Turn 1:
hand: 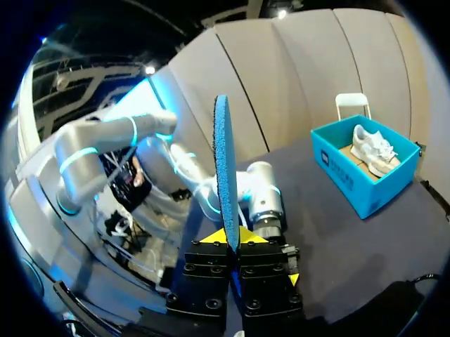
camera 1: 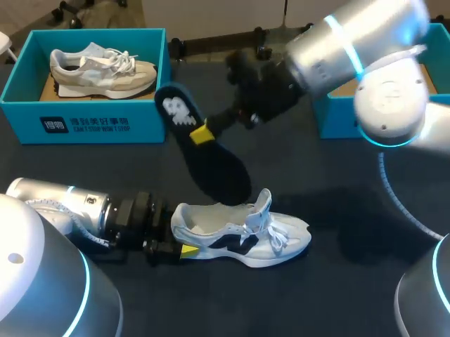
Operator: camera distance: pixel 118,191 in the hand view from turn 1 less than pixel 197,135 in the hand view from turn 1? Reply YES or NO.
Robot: YES
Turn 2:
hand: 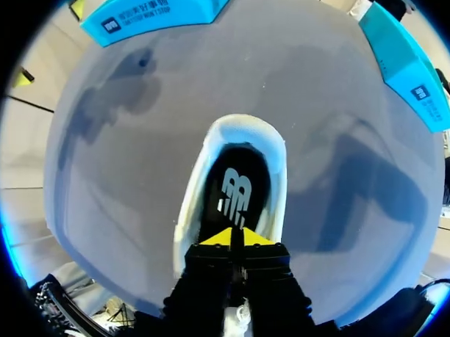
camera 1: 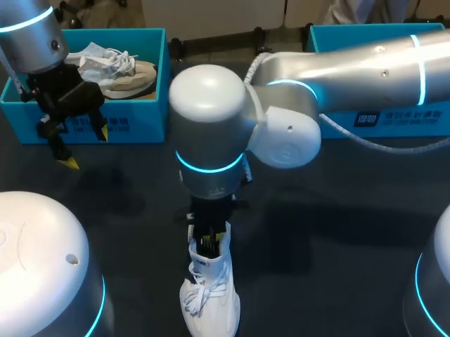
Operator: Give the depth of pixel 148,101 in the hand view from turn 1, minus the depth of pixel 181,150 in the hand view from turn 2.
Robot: 1.27 m
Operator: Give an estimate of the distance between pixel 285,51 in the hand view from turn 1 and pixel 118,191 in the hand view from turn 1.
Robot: 2.23 m
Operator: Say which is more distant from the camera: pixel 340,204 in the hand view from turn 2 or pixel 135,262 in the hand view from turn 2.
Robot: pixel 135,262 in the hand view from turn 2
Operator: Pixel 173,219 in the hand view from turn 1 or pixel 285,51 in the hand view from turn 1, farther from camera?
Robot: pixel 173,219 in the hand view from turn 1
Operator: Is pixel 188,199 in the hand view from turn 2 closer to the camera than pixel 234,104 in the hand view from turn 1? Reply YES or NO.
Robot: YES
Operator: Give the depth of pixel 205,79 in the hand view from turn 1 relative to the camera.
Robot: 1.35 m
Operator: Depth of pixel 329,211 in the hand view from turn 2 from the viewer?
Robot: 0.17 m
